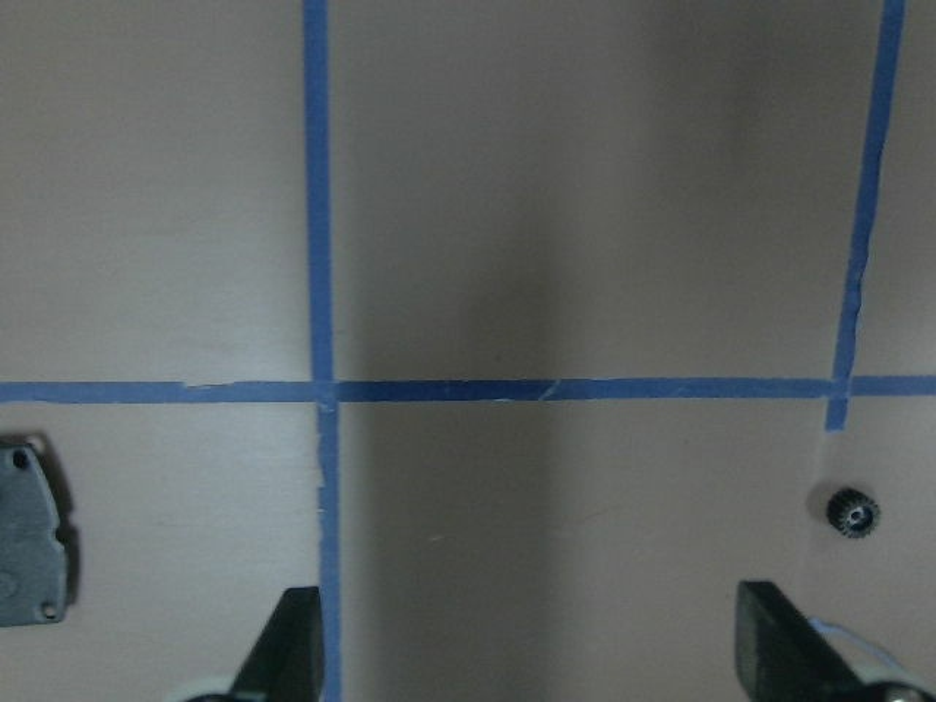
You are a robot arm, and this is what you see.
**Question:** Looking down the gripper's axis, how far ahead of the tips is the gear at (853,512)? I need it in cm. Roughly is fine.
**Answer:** Only counting the approach direction, the gear at (853,512) is forward of the fingertip plane by 17 centimeters.

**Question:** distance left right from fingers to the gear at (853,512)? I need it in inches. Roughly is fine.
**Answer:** The left-right offset of the gear at (853,512) with respect to the end effector is 7 inches to the right.

